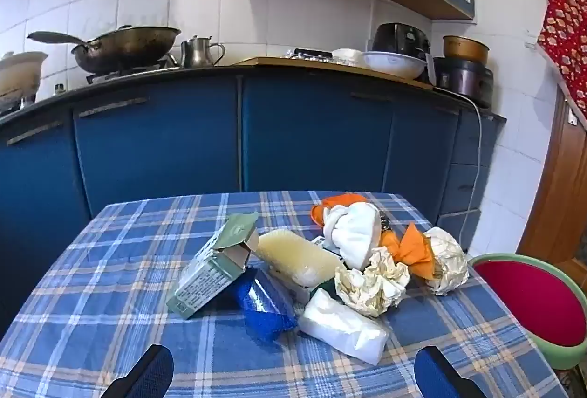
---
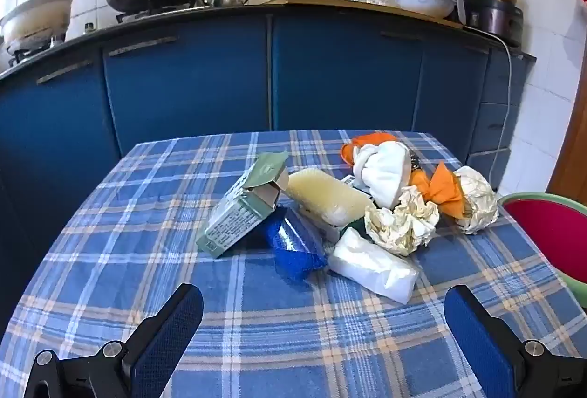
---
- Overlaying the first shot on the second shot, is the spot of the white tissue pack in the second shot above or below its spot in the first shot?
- Above
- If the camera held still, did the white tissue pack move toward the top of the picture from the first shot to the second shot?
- Yes
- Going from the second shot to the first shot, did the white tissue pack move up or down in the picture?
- Down
